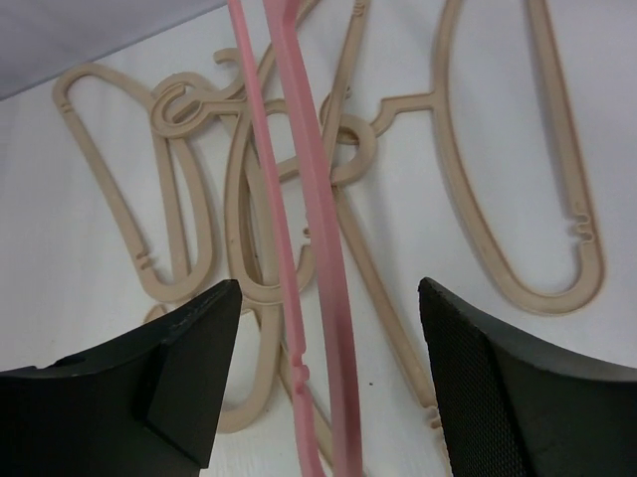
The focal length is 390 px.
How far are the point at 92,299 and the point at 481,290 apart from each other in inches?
14.53

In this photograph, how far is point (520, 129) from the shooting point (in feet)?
1.14

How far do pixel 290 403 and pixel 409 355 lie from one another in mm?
100

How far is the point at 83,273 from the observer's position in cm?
40.7

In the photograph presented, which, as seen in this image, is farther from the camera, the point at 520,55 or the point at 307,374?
the point at 520,55

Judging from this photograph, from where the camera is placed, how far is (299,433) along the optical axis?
29.2cm

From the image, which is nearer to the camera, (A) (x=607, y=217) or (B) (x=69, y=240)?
(A) (x=607, y=217)

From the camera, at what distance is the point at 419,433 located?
0.27m

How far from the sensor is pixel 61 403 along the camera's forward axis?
0.05 meters

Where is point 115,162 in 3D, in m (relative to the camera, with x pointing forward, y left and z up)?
(0.460, 0.247, 0.092)

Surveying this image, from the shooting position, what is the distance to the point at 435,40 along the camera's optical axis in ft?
1.35

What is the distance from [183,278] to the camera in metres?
0.37

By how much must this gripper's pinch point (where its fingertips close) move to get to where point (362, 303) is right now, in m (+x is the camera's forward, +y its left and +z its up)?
(0.171, -0.031, -0.034)

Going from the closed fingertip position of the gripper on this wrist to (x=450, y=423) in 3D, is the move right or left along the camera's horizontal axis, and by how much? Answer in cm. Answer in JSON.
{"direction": "right", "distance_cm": 3.6}

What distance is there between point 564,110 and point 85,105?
56.6 cm

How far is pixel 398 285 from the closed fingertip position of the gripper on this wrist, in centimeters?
18.2

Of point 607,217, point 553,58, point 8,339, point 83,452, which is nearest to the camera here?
point 83,452

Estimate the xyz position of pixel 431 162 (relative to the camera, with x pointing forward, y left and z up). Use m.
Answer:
(0.356, -0.099, 0.071)

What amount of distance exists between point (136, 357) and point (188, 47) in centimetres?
53.6

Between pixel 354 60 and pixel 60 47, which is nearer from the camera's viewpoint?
pixel 354 60

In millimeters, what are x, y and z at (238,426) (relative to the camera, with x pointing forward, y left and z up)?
(301, 66, -146)

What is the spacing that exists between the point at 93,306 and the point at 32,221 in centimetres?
16.1

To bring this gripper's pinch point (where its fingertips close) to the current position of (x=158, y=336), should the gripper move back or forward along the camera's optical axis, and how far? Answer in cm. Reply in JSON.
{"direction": "back", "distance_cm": 5.9}

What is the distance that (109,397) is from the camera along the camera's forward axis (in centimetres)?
6.3

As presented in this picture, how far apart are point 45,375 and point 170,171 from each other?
39.8 centimetres

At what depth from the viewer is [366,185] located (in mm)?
363

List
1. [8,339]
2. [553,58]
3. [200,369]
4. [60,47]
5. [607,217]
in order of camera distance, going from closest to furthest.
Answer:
[200,369] → [607,217] → [553,58] → [8,339] → [60,47]
